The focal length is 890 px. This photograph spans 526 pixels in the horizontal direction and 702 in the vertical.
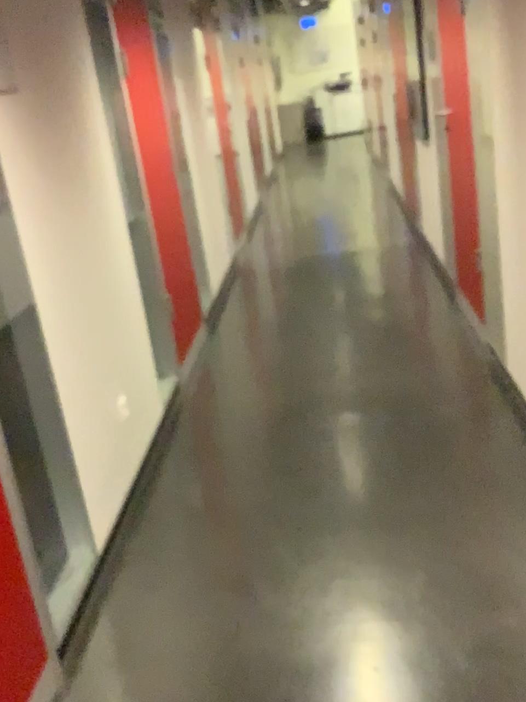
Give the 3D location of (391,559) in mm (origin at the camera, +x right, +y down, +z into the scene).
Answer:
(385, 626, 2656)

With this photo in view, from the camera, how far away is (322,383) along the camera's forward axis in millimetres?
4193

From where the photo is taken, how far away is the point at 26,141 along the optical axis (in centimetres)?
263

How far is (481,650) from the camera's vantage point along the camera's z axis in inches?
86.4

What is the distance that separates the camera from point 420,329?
4773 mm

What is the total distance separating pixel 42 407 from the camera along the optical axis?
2.61m

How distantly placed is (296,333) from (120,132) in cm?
158

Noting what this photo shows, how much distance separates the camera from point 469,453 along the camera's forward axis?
10.8 feet

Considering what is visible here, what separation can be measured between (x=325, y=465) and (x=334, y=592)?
34.0 inches

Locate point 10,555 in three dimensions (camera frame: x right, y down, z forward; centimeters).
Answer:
(-63, 51, 215)

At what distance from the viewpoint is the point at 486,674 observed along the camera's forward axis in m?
2.11

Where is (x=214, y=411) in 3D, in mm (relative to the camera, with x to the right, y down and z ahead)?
(-219, 279, 4048)

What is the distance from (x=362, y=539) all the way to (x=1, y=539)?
1.18 m

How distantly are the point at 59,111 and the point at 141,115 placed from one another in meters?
1.36

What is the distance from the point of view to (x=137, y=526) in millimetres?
3108

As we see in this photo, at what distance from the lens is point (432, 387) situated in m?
3.96

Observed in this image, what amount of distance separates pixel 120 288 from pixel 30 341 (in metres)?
0.94
